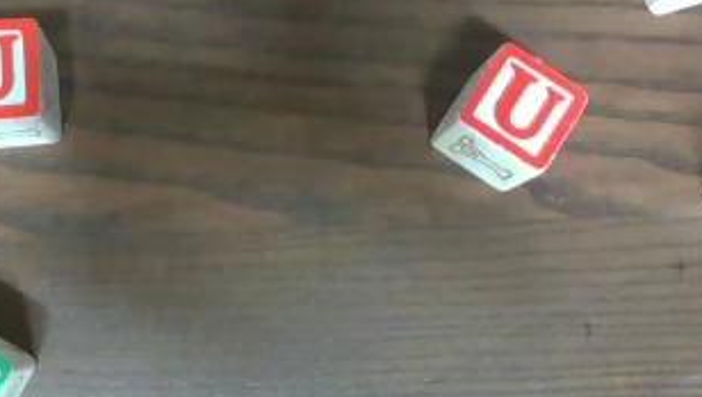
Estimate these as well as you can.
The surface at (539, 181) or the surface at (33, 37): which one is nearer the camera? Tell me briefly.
The surface at (33, 37) is closer to the camera.
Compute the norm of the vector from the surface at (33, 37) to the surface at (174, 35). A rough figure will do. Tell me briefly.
Looks like 2 inches.
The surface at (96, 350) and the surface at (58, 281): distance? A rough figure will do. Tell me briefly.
Approximately 1 inch.
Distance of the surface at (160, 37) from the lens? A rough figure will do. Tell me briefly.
9 inches, roughly.
